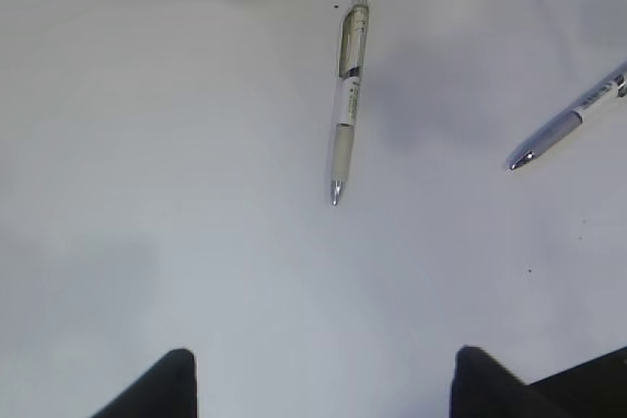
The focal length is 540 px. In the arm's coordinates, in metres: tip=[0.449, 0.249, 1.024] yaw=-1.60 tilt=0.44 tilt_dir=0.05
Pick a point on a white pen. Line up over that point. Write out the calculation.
White pen: at (355, 26)
Going straight down, the gripper lands at: (331, 316)
Error right in the image ~ 0.014 m
Error up in the image ~ 0.197 m
Image right, in the arm's axes = (cos(yaw), sin(yaw)) = (cos(-1.60), sin(-1.60)) = (-0.029, -1.000)
Image up, in the arm's axes = (-sin(yaw), cos(yaw)) = (1.000, -0.029)
Move = error right * image right + error up * image up = 0.014 * (-0.029, -1.000) + 0.197 * (1.000, -0.029) = (0.197, -0.020) m
Target = tip + move = (0.449, 0.249) + (0.197, -0.020) = (0.646, 0.229) m
Distance to move = sqrt(0.197**2 + (-0.020)**2) = 0.198 m
Already lined up (within 0.02 m)? 0.198 >= 0.02, so no
